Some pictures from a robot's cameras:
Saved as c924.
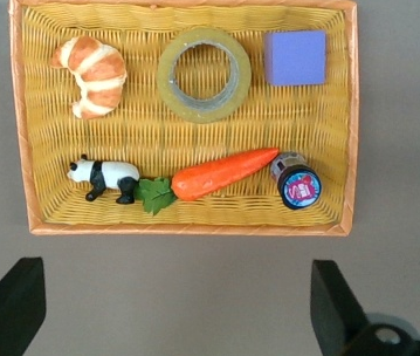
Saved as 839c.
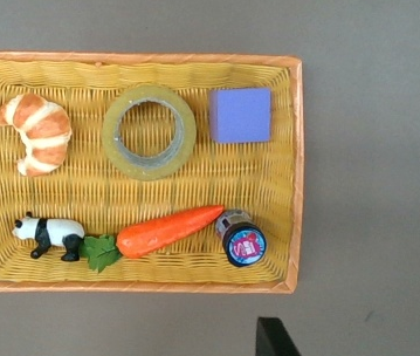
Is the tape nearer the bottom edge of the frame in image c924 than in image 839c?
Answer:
no
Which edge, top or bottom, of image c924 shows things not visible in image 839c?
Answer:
bottom
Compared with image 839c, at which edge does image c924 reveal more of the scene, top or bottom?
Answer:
bottom
